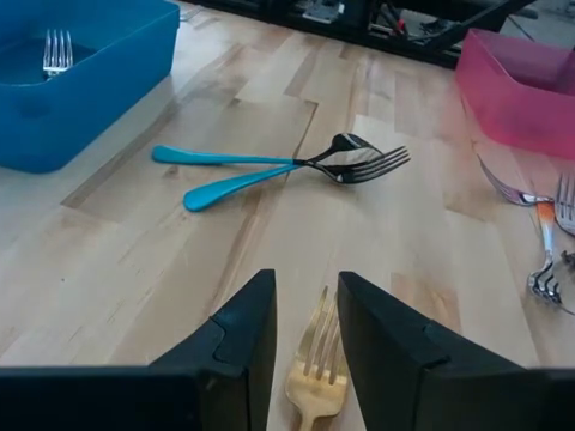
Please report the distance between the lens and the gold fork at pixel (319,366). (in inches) 7.6 inches.
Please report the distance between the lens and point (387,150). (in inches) 15.3 inches.
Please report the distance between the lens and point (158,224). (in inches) 9.8 inches.
